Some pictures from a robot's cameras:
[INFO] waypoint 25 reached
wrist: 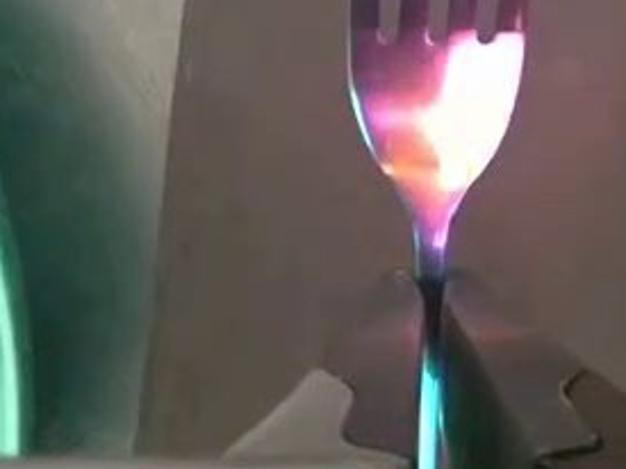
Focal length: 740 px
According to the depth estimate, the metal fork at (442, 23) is 10 centimeters from the camera.
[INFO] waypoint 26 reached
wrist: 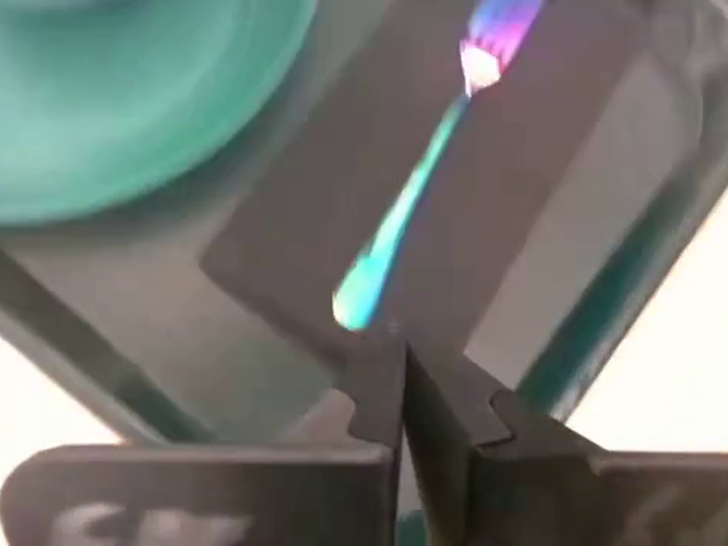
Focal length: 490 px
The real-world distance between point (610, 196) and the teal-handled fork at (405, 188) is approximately 11 centimeters.
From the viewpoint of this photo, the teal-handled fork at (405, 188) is 24 centimeters away.
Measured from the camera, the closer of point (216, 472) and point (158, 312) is point (216, 472).
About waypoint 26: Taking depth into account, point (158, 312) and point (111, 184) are 6 centimeters apart.
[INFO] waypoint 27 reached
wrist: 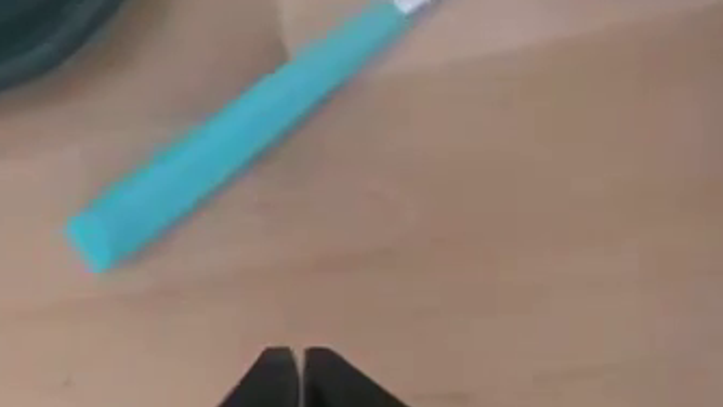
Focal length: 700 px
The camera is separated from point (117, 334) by 20 centimeters.
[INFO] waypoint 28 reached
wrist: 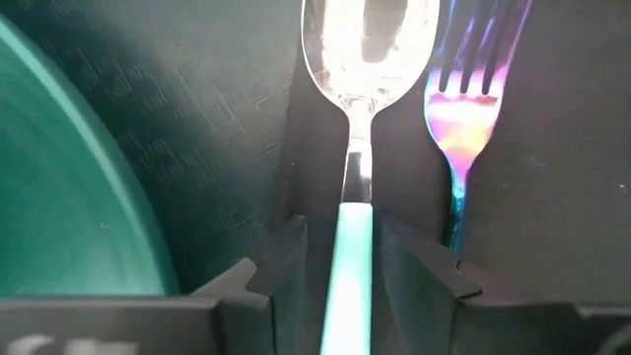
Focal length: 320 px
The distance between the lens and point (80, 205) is 10 centimeters.
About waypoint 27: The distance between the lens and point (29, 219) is 20 centimeters.
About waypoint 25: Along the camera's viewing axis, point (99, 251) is 16 centimeters out.
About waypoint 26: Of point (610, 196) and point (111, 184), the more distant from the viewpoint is point (610, 196).
